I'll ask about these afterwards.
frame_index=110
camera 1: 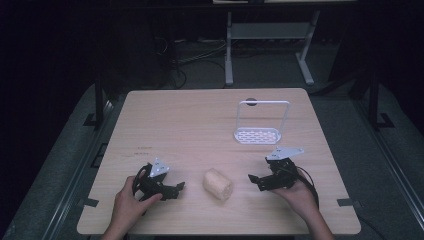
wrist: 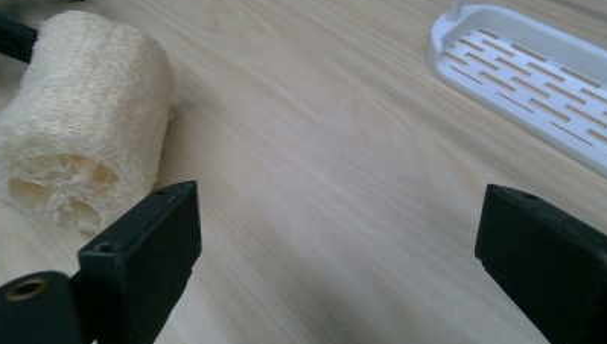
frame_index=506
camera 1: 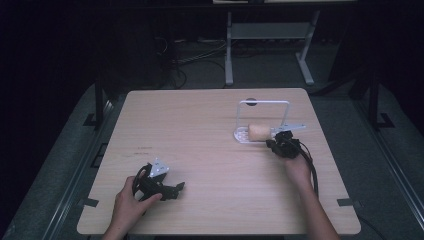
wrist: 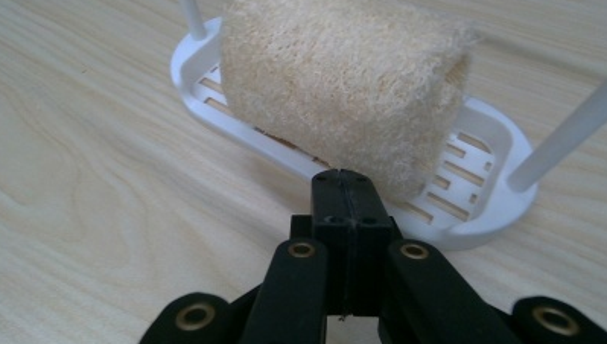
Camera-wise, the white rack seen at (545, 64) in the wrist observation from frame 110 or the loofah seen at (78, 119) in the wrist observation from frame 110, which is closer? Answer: the loofah
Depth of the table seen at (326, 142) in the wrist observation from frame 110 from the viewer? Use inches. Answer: 7 inches
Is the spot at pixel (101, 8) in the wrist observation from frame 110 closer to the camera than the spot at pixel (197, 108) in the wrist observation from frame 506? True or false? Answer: false
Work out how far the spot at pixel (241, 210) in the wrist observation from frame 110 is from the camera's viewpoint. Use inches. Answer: 6 inches
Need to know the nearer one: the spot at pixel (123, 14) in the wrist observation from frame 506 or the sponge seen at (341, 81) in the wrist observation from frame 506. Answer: the sponge seen at (341, 81) in the wrist observation from frame 506
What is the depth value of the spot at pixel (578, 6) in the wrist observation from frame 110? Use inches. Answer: 9 inches
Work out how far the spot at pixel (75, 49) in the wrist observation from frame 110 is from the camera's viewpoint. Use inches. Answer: 6 inches
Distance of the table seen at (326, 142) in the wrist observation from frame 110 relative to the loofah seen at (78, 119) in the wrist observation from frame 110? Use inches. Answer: 4 inches
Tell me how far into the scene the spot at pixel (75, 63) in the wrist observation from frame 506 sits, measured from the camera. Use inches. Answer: 7 inches
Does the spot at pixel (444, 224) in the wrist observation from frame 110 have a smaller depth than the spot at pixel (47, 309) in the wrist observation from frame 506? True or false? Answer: false
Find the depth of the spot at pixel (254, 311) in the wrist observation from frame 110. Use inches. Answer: 5 inches
